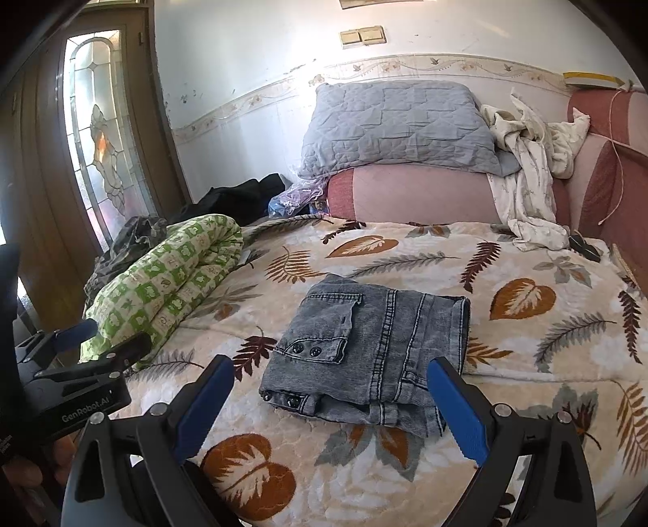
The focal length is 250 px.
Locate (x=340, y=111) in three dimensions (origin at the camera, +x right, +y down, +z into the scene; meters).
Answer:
(0.038, -0.553, 0.647)

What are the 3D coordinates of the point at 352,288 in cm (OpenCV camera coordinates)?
(3.5, 0.3, 35.7)

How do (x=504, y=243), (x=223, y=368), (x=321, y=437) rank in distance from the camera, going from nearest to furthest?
(x=223, y=368)
(x=321, y=437)
(x=504, y=243)

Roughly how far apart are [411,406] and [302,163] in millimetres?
734

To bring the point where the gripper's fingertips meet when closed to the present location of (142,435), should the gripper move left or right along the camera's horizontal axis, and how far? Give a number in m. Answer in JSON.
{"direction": "left", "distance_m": 0.061}

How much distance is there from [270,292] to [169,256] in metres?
0.237

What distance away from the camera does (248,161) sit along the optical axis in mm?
1040

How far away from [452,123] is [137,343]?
2.546ft

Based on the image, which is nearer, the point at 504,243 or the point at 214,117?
the point at 504,243

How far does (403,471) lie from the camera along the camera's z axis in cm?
18.9

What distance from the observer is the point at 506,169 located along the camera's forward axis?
0.501 metres

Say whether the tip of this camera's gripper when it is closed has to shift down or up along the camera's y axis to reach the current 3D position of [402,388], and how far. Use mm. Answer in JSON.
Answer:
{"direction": "down", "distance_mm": 66}

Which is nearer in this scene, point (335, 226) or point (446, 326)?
point (446, 326)

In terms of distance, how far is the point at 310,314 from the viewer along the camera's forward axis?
339 millimetres

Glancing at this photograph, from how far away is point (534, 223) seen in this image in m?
0.464

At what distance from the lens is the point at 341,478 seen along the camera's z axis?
196 millimetres

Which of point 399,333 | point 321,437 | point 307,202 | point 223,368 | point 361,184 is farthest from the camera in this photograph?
point 307,202

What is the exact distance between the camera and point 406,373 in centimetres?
24.5

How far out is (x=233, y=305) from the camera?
485 millimetres

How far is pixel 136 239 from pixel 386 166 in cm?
70.6

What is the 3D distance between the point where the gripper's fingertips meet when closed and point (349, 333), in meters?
0.162

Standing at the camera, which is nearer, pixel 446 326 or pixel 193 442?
pixel 193 442

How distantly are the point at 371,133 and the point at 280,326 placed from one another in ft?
1.880

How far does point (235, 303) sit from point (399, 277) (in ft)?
1.110

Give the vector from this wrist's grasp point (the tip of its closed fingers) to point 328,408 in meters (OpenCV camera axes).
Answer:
(-0.001, 0.091, 0.108)

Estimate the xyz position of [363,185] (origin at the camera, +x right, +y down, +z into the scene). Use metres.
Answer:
(0.103, -0.296, 0.689)

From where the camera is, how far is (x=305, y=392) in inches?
9.55
